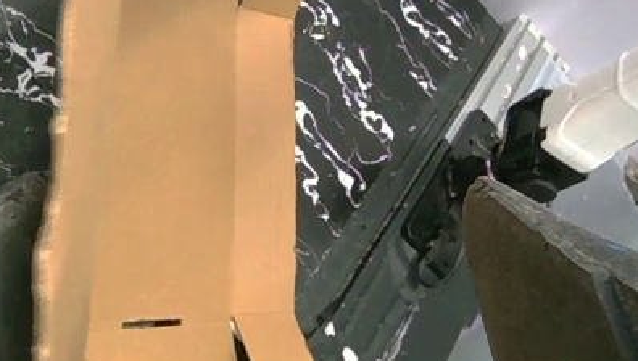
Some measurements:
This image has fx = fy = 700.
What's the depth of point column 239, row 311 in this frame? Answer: 54.4 centimetres
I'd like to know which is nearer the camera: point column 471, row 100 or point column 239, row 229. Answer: point column 239, row 229
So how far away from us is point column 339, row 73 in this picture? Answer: 68.3 centimetres
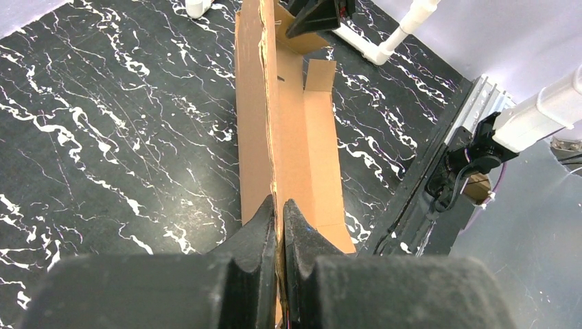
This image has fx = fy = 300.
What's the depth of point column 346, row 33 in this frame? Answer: 65.7 centimetres
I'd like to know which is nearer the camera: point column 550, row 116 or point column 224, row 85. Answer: point column 550, row 116
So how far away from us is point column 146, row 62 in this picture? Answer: 54.2 centimetres
